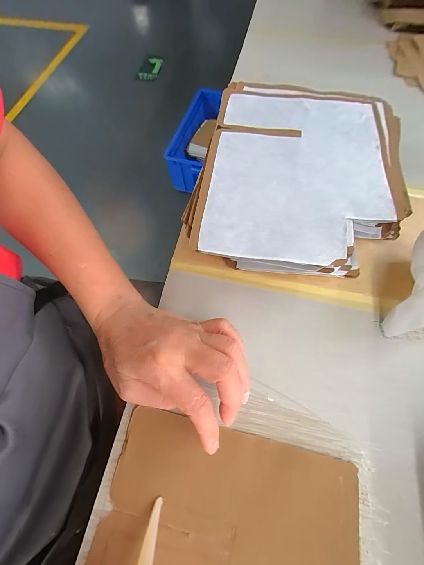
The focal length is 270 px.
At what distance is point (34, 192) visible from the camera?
0.255 metres

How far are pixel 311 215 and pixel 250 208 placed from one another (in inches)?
2.32

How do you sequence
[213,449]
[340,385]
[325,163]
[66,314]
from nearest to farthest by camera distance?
1. [213,449]
2. [340,385]
3. [325,163]
4. [66,314]

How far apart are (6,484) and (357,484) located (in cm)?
28.0

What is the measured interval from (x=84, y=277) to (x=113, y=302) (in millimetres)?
35

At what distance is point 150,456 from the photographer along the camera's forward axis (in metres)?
0.224

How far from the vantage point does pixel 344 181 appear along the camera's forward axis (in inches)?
10.70

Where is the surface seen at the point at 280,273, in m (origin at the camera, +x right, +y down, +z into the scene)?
(0.076, -0.010, 0.294)

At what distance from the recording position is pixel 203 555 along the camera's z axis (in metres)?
0.198

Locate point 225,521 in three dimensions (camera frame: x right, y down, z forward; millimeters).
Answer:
(10, 185, 206)

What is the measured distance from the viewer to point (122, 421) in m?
0.237

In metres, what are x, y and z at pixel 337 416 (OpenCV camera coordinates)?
(0.112, 0.119, 0.235)

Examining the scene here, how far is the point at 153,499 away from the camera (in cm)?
21.1

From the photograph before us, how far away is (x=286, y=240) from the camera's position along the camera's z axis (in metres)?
0.246

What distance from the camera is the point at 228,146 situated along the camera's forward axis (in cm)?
30.1

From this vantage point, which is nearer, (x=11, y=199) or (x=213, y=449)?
(x=213, y=449)

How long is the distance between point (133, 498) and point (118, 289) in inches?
6.81

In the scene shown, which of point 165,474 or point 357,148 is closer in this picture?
point 165,474

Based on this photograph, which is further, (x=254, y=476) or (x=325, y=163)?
(x=325, y=163)

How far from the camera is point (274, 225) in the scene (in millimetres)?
255

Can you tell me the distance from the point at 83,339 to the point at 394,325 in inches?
13.29

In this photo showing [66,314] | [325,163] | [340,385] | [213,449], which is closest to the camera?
[213,449]

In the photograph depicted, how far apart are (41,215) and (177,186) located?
1.126 meters
